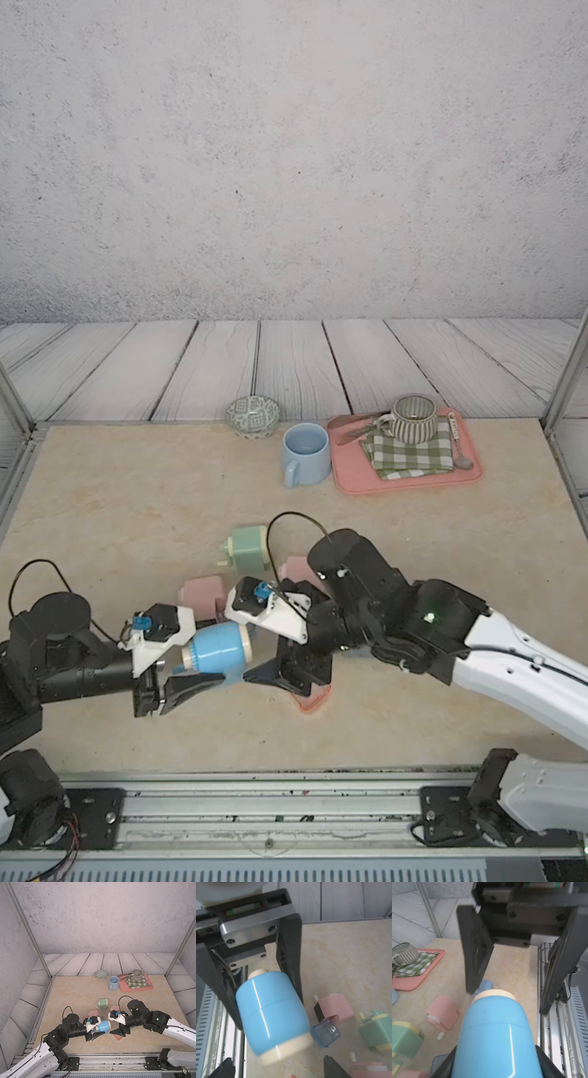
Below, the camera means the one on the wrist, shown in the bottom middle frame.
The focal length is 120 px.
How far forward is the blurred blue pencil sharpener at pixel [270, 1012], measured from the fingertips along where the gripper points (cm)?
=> 1.4 centimeters
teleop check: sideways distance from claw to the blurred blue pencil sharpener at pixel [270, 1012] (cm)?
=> left by 0.8 centimeters
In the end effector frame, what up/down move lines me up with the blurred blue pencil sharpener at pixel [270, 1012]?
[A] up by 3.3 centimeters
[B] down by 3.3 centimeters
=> [A]
